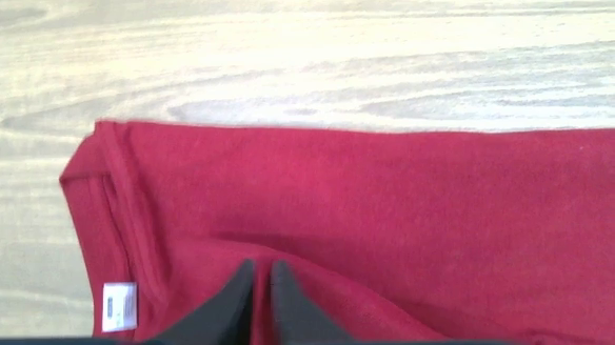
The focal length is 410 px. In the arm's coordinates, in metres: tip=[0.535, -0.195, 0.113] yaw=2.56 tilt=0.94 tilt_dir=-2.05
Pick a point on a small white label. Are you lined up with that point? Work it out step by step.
Small white label: pixel (120, 296)
Spot straight below the gripper: (290, 259)
Error right in the picture ≈ -0.100 m
Error up in the picture ≈ -0.021 m
Picture right, in the arm's axes = (cos(yaw), sin(yaw)) = (cos(2.56), sin(2.56)) = (-0.836, 0.549)
Picture up, in the arm's axes = (-sin(yaw), cos(yaw)) = (-0.549, -0.836)
Move = error right × picture right + error up × picture up = -0.100 × (-0.836, 0.549) + (-0.021) × (-0.549, -0.836) = (0.095, -0.037) m
New position = tip + move = (0.535, -0.195) + (0.095, -0.037) = (0.630, -0.232) m
Length of the move = √(0.095² + (-0.037)²) = 0.102 m
Lined up (within 0.02 m)? 0.102 ≥ 0.02, so no
